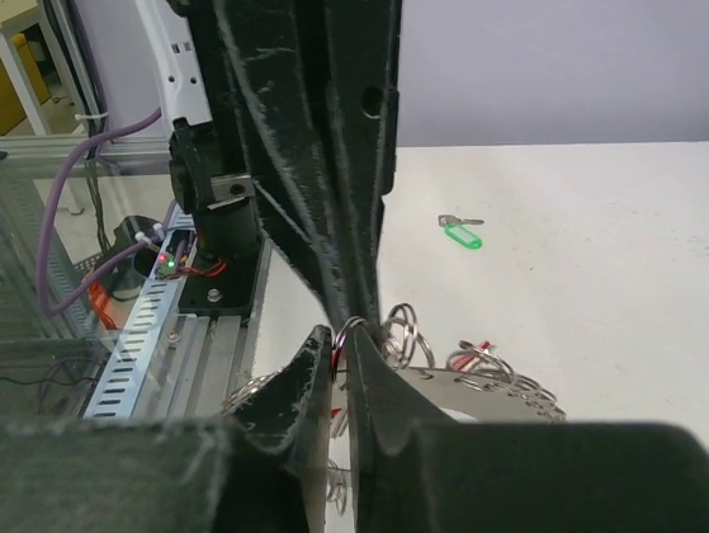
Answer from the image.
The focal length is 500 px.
Q: Which is nearer to us in this shot, the surface at 704,92 or the surface at 45,517?
1: the surface at 704,92
2: the surface at 45,517
A: 2
Q: Give the depth of the surface at 79,118 relative to the camera.
1: 725 mm
2: 1137 mm
A: 1
Q: Can you tell how far the surface at 561,95 is from the camera?
1: 358 mm
2: 169 mm
3: 80 mm
4: 760 mm
A: 4
Q: What's the distance from my viewpoint to the surface at 104,47?
1: 1321 mm
2: 2518 mm
3: 693 mm
4: 363 mm
A: 3
Q: How far from the surface at 45,517 is the surface at 104,47?
1: 442 mm
2: 811 mm
A: 2
